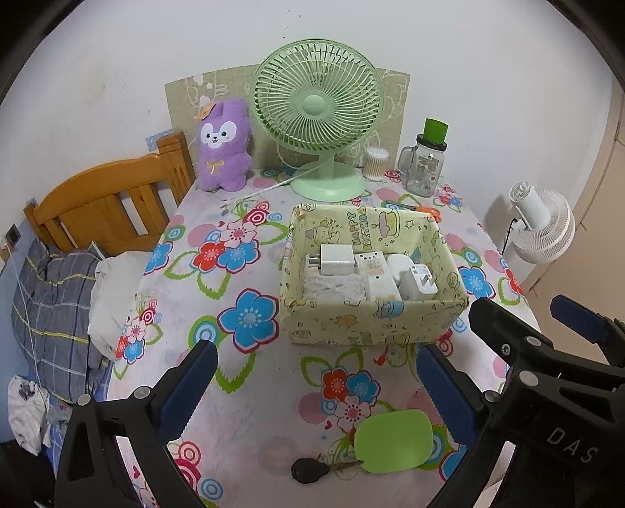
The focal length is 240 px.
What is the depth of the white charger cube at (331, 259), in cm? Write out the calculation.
Real size ≈ 4.5 cm
Endpoints: (320, 259), (354, 259)
Apparent size = 354 − 320 = 34 px
Depth = focal length × real size ÷ apparent size = 240 × 4.5 ÷ 34 = 31.8 cm
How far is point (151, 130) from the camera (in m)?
0.44
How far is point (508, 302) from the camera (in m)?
0.32
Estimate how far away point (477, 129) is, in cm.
49.1
